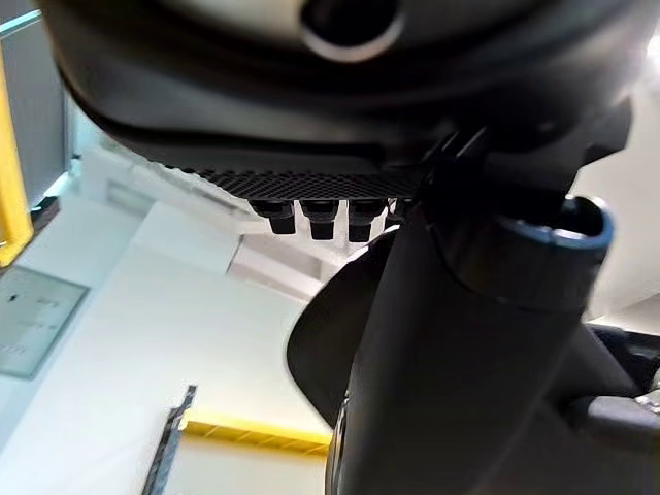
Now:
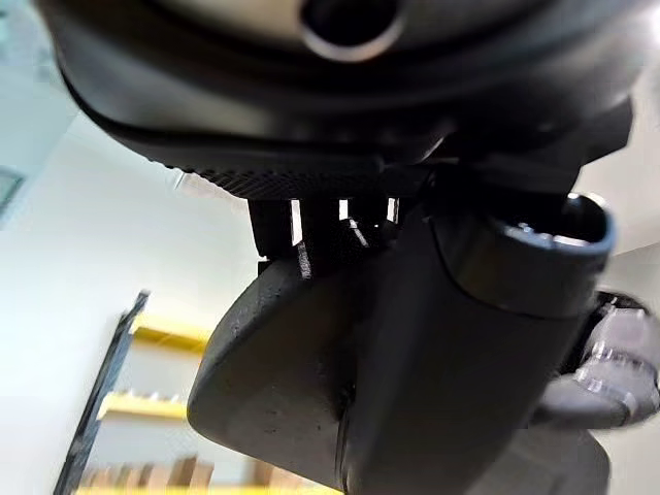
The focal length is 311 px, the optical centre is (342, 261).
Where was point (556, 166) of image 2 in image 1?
on the gripper
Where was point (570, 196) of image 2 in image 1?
on the gripper
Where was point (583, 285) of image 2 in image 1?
on the gripper
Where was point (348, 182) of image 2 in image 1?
on the gripper
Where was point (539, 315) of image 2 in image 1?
on the gripper
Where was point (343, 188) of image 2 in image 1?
on the gripper
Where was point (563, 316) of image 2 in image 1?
on the gripper
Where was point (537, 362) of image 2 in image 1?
on the gripper
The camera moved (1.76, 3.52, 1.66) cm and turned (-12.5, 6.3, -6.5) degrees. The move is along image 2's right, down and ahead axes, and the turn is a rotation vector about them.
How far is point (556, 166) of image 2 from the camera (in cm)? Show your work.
Same point in image 1: it moves with the camera, so can't triangulate
Estimated depth ≈ 6.5 cm
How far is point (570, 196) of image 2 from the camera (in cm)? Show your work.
Same point in image 1: it moves with the camera, so can't triangulate
Estimated depth ≈ 7.0 cm
